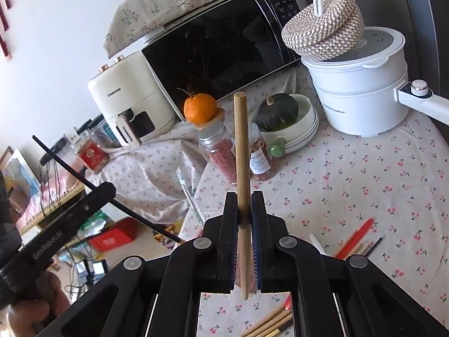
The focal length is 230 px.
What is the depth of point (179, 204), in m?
0.769
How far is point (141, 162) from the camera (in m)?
0.695
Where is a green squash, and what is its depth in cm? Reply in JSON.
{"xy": [277, 113], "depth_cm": 50.0}
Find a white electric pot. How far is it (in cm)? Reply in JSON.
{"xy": [365, 91], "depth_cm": 37.0}
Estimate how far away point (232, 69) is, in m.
0.619
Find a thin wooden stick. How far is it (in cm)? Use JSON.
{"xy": [240, 113], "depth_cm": 10.5}
